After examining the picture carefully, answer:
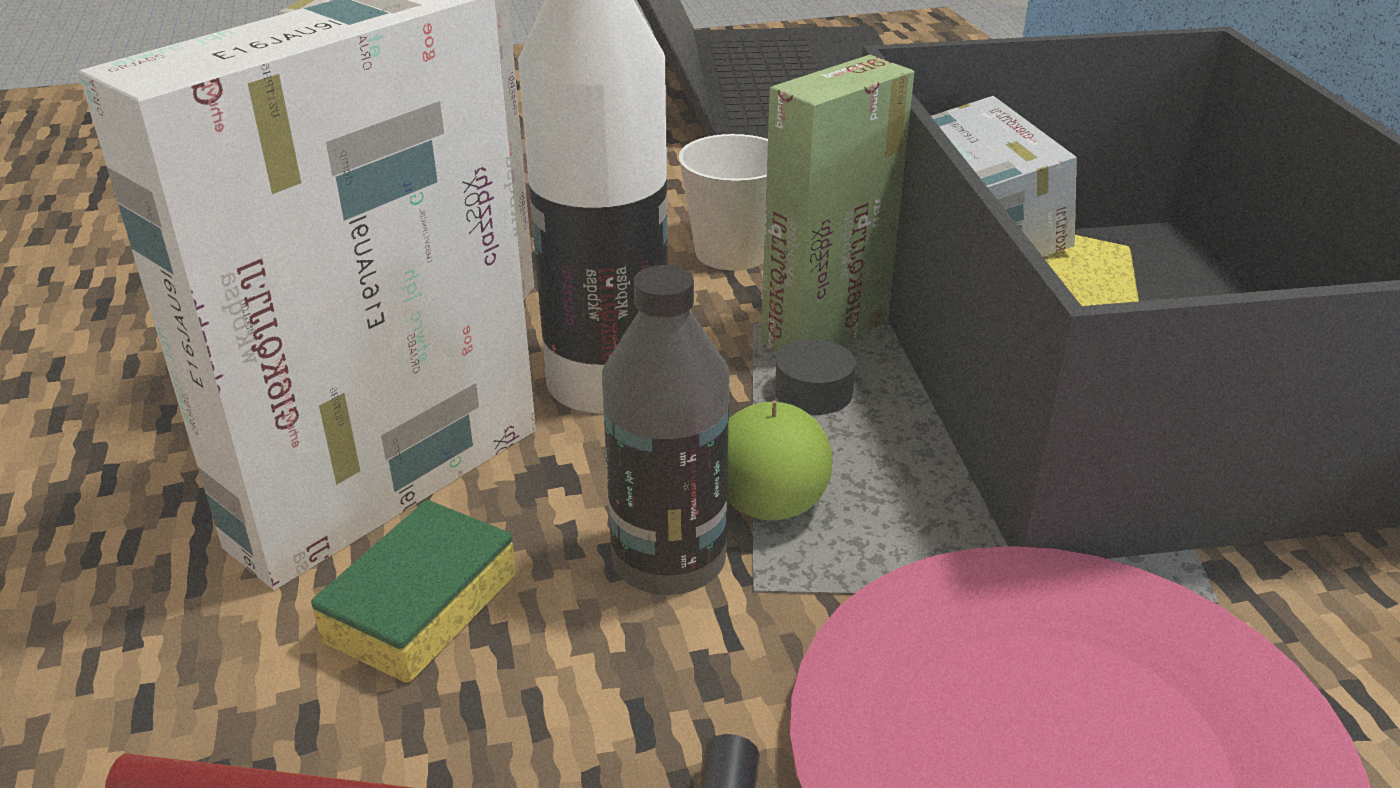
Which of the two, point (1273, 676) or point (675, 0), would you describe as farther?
point (675, 0)

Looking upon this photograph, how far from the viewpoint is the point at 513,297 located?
0.74 m

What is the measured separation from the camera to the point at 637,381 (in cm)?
61.3

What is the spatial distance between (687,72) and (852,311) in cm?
39.0

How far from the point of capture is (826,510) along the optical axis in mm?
742

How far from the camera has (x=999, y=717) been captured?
1.989 feet

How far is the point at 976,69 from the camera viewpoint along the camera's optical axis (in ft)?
3.09

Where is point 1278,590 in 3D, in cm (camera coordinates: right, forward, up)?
(32.8, 68.8, -11.2)

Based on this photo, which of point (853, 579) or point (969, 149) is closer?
point (853, 579)

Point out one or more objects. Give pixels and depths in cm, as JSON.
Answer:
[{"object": "cup", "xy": [726, 201], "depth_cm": 94.4}, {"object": "box", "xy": [326, 261], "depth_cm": 62.7}]

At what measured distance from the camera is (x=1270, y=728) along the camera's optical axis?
592 millimetres

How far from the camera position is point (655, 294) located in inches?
23.40

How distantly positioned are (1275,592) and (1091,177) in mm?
438

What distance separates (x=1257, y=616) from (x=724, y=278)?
0.47 meters

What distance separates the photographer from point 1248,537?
71.5 centimetres

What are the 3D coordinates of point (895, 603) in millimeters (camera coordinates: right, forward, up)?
(106, 657, -114)

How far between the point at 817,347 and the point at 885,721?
31.1 cm

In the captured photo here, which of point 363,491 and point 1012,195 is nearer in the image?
point 363,491
